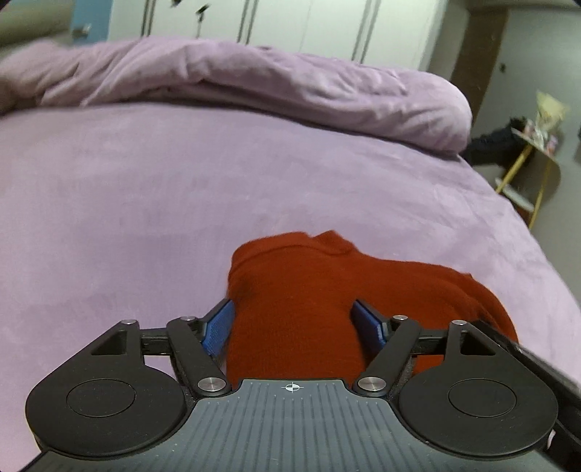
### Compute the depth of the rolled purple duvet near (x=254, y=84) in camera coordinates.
~525 mm

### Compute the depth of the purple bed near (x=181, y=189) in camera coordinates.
~273 mm

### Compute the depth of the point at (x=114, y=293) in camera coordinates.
~163 mm

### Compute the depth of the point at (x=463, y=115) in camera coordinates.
~555 mm

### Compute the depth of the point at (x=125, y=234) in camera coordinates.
~207 mm

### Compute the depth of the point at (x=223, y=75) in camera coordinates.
~515 mm

